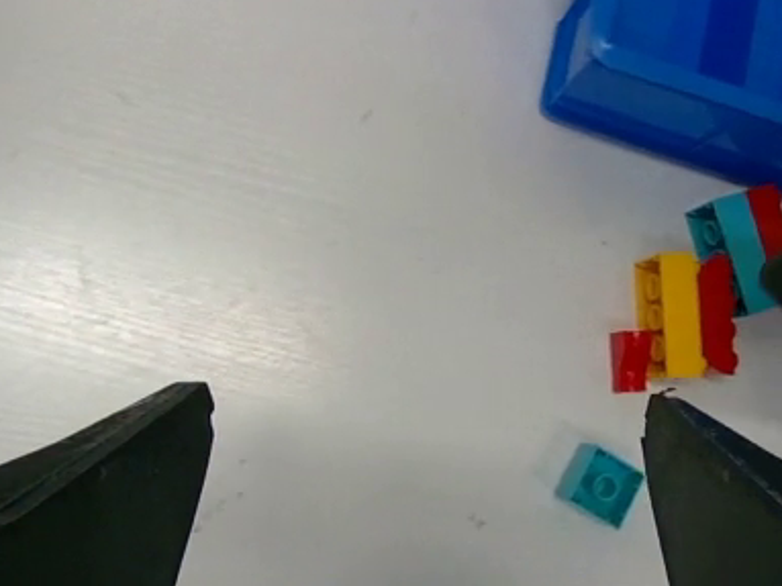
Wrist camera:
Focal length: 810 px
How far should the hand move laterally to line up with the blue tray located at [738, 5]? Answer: Right by 15.6cm.
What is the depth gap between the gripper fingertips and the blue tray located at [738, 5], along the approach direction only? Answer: 32.3cm.
